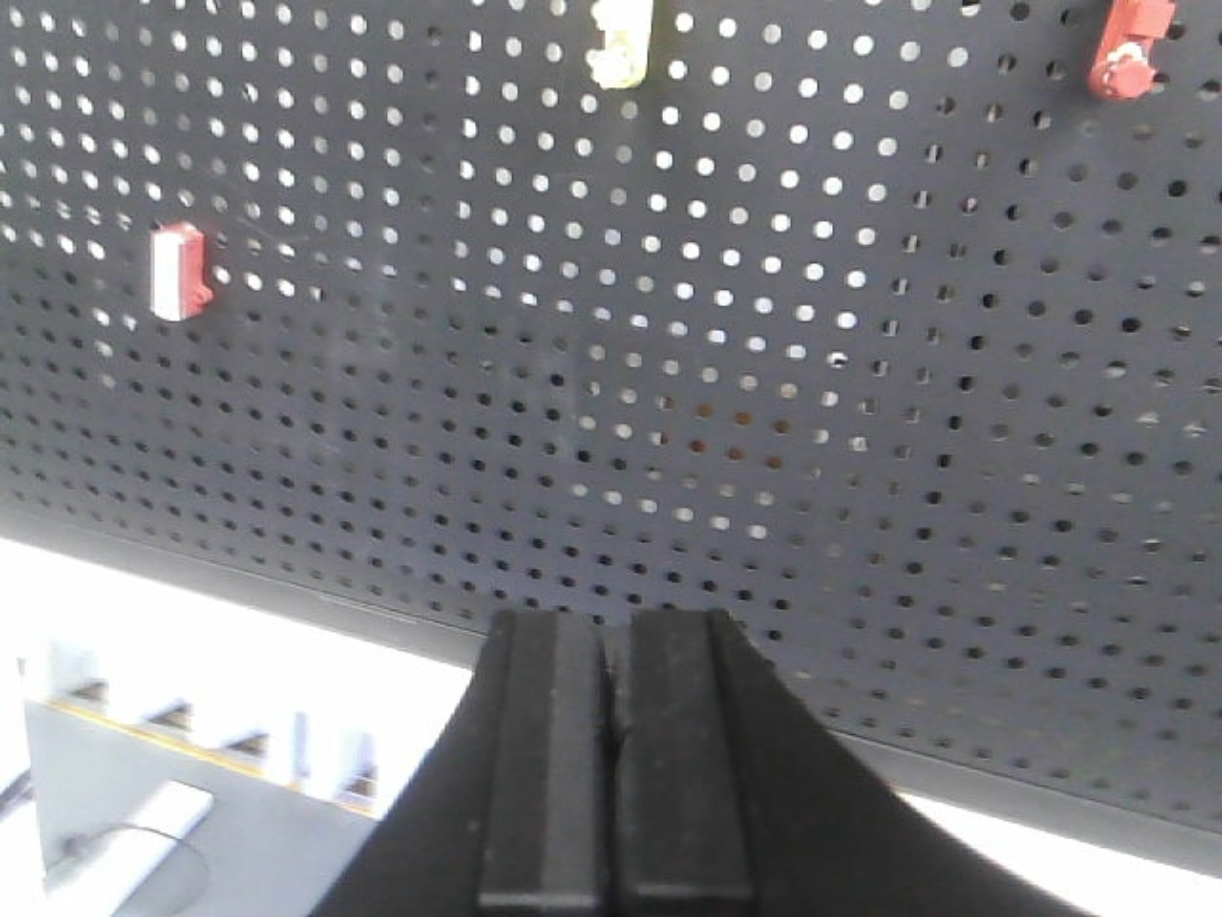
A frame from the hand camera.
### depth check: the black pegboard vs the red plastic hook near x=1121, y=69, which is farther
black pegboard

